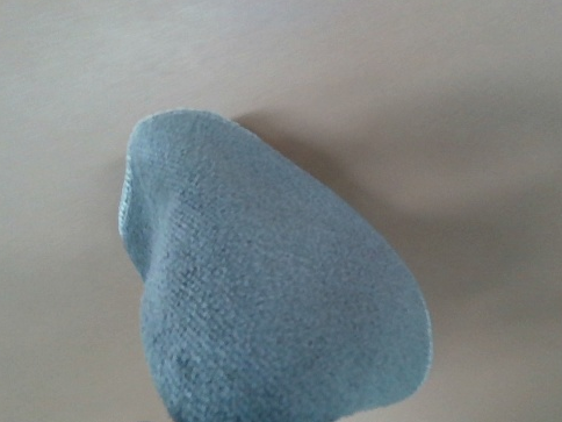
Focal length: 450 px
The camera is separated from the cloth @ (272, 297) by 11 cm.
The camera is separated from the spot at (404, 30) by 22 cm.
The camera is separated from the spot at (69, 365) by 29 cm.
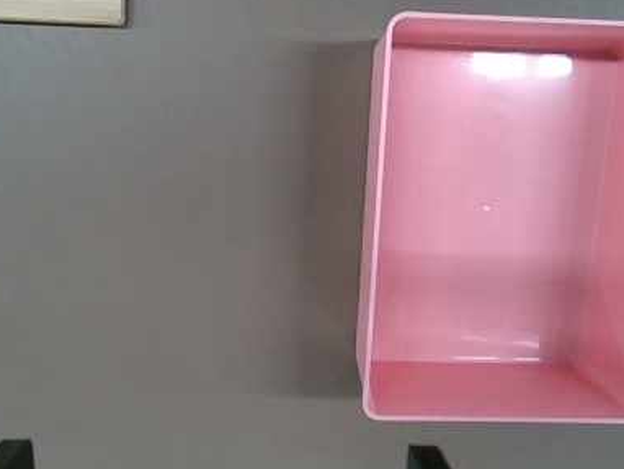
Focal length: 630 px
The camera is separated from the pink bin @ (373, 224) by 51 cm.
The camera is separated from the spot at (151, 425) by 61 cm.
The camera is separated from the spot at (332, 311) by 60 cm.
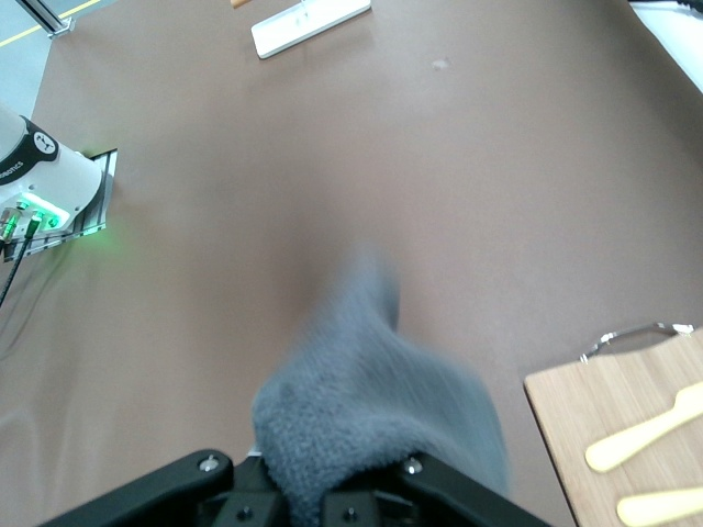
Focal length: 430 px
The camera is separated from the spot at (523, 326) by 47 cm.
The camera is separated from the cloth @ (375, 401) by 18 cm.
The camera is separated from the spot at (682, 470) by 38 cm.
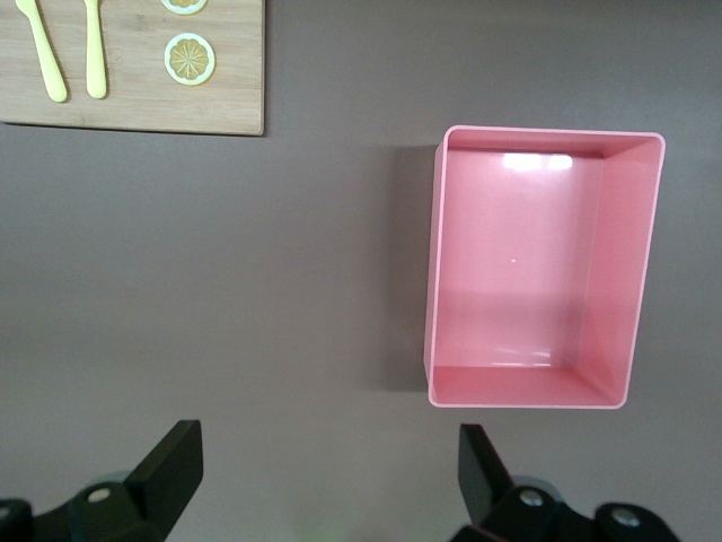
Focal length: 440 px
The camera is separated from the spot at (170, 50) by 52 cm.
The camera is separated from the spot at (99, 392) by 61 cm.
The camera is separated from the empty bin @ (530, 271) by 59 cm.
